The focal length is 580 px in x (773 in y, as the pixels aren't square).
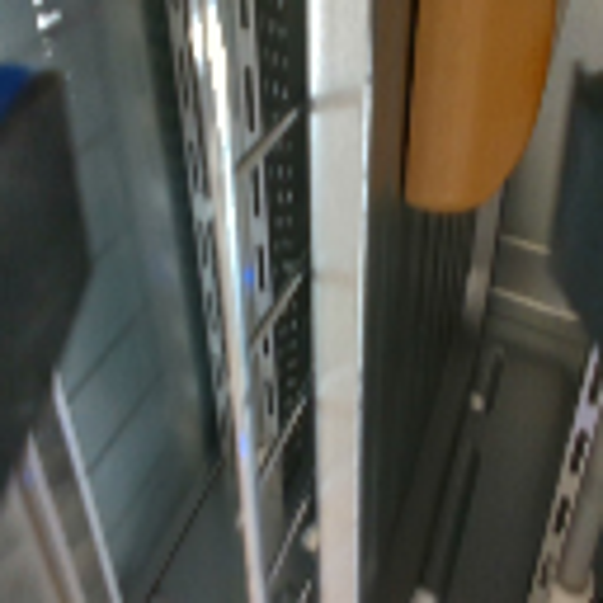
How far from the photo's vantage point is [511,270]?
29.9 centimetres

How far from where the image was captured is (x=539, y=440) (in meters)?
0.259

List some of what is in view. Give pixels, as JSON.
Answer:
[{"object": "orange-brown bread", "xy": [478, 96]}, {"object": "oven pan", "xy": [449, 379]}]

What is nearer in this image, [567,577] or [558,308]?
[567,577]

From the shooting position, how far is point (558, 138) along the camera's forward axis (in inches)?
10.64

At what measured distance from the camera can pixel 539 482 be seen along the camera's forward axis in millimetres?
245

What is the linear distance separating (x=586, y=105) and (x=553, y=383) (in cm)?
9.7

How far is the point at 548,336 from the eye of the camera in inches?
11.63

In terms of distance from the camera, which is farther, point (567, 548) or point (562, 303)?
point (562, 303)

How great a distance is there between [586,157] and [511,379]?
0.085 meters

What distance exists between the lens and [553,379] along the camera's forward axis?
11.04 inches

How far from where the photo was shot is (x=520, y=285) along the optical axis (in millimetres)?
300

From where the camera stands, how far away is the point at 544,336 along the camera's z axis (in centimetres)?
29.6

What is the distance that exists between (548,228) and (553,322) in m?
0.037

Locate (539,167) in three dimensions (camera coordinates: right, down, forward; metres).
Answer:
(0.112, -0.047, 0.277)

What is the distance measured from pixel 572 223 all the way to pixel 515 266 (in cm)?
3.0

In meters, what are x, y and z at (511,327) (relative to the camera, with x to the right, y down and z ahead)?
(0.107, 0.011, 0.300)
